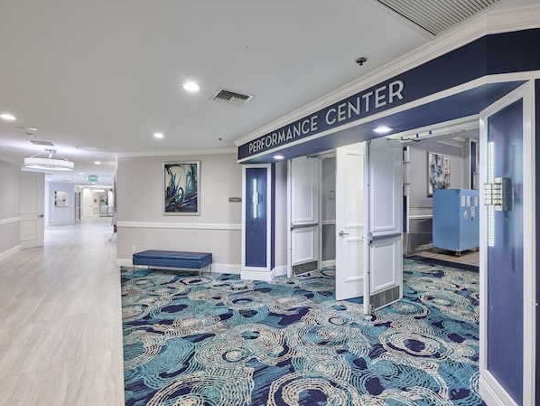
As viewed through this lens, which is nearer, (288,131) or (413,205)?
(288,131)

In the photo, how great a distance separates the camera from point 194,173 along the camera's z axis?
20.2 feet

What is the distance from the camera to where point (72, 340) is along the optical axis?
9.69 feet

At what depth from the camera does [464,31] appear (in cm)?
176

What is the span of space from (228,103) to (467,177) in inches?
332

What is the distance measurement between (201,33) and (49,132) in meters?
3.99

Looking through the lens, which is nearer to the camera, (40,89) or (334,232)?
(40,89)

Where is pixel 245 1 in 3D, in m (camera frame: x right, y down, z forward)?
(-0.14, -1.12, 1.58)

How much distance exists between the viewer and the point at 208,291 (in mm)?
4652

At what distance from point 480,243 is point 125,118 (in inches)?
162

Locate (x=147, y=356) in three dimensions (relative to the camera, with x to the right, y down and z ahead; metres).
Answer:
(-1.16, 1.46, 2.67)

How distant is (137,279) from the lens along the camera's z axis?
5347 millimetres

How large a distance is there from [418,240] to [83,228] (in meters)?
14.7

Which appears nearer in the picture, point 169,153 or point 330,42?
point 330,42

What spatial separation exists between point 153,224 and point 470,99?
6.06m

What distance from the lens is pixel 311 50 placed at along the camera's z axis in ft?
6.86

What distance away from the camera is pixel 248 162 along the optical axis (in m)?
5.24

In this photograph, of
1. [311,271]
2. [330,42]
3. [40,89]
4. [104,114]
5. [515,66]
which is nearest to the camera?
[515,66]

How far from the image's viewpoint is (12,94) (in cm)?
287

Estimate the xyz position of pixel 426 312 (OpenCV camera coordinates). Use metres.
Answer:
(2.05, 1.43, 3.78)

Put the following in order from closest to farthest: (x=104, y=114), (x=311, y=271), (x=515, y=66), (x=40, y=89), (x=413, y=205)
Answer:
(x=515, y=66) → (x=40, y=89) → (x=104, y=114) → (x=311, y=271) → (x=413, y=205)

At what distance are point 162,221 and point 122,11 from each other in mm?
5184

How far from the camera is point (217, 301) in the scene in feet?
13.7
